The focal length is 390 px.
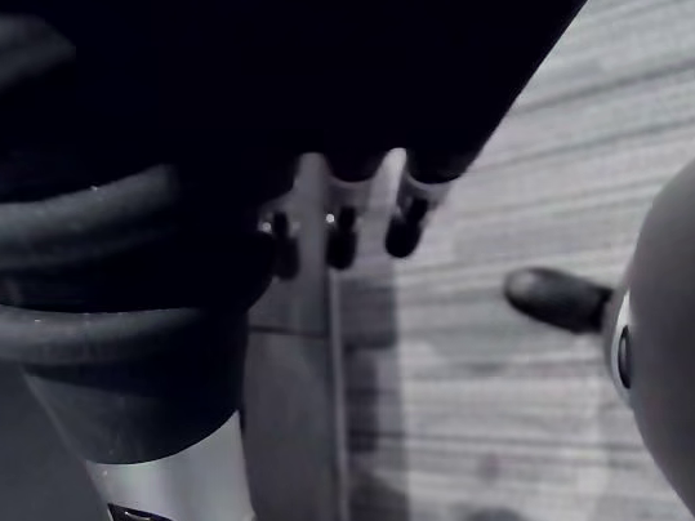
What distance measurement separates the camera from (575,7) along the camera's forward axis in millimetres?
68

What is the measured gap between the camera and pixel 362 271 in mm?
636

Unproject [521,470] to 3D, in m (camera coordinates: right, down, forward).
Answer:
(0.230, 0.279, 0.520)

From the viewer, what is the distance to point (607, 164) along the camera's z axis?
53.3 centimetres

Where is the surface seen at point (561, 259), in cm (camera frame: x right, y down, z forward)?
(27.7, 0.0, 53.5)

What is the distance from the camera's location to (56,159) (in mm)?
43

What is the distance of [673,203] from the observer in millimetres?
183

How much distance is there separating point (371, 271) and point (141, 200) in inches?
22.98

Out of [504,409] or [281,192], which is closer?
[281,192]

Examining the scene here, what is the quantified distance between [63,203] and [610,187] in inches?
24.01

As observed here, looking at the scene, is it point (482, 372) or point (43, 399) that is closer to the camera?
point (43, 399)

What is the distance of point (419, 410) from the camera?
0.577 metres

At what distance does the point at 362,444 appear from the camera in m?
0.607

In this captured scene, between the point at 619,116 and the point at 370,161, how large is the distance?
56.2 cm

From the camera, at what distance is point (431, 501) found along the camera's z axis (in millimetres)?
558

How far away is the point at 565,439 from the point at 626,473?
71 millimetres

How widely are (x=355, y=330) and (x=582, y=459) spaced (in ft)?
1.115

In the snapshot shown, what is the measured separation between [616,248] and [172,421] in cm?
58.0

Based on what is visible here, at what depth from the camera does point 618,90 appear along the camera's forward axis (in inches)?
21.26

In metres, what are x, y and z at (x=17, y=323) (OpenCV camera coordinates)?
(-0.048, 0.009, 0.052)

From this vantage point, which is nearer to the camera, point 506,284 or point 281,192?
point 281,192
